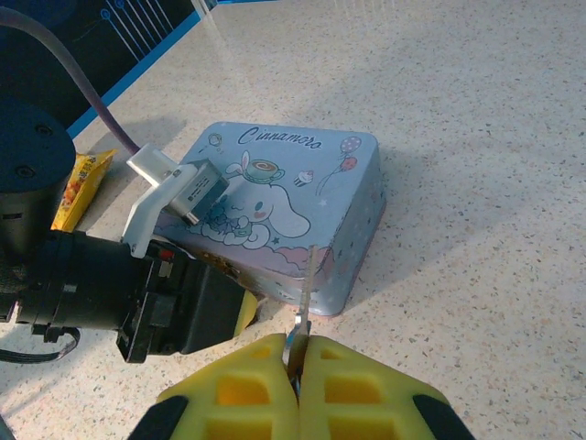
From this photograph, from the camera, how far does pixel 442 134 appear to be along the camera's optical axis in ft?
1.14

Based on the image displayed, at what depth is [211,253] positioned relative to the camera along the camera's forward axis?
0.846ft

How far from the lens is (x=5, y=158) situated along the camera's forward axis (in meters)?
0.14

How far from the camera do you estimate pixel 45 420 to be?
306 millimetres

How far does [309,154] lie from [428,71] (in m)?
0.23

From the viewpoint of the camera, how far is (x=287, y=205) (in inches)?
10.16

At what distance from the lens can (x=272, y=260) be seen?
0.774 feet

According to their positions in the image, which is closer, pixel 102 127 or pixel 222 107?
pixel 222 107

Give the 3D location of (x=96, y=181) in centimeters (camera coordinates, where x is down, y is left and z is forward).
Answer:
(-5.4, 25.6, 46.2)

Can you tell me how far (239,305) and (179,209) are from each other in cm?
7.9

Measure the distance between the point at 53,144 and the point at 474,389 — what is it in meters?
0.27

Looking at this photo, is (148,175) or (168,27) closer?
(148,175)

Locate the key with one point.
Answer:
(305, 293)

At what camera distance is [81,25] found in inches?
24.90

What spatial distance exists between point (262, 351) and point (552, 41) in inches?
18.03

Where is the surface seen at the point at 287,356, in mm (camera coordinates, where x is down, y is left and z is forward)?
(29, 2, 79)

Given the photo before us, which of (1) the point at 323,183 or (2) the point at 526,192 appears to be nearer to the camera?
(1) the point at 323,183

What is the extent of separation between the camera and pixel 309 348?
0.08 m
